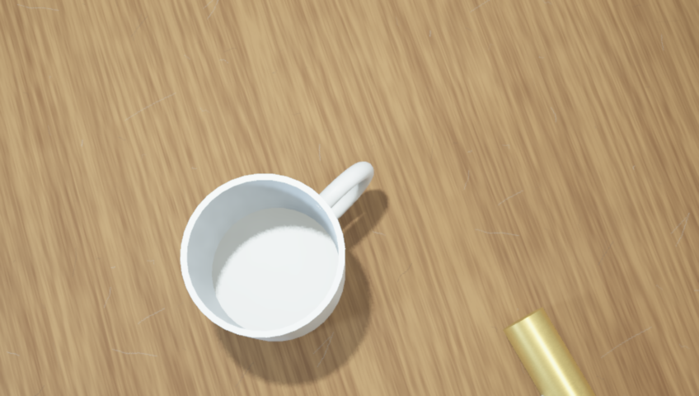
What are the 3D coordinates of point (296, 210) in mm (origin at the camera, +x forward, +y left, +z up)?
(522, 32, -8)

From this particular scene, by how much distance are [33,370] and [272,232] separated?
162mm

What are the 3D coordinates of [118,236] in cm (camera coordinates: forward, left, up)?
(52.3, 14.1, -2.3)

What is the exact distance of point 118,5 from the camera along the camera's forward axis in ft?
1.809

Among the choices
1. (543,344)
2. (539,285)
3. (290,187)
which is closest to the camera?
(290,187)

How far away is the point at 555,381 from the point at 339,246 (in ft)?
0.498

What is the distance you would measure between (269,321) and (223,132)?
121 millimetres

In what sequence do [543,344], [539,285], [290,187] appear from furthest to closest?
1. [539,285]
2. [543,344]
3. [290,187]

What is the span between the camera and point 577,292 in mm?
518

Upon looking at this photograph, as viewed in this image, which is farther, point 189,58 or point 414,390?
point 189,58

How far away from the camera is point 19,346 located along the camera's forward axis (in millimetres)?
511

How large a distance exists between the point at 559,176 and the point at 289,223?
169 mm

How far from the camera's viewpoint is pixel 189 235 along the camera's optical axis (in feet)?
1.432

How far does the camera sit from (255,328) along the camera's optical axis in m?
0.509

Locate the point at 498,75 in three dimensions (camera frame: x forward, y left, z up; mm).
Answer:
(543, -94, 77)

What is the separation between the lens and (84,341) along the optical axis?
1.679ft

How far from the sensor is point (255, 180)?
1.451 ft

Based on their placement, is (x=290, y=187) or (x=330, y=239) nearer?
(x=290, y=187)

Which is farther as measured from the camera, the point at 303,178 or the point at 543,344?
the point at 303,178

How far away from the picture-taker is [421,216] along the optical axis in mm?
526

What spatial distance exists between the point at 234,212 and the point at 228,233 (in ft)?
0.091

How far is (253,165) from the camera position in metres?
0.532

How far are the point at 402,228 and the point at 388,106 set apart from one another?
0.257 feet
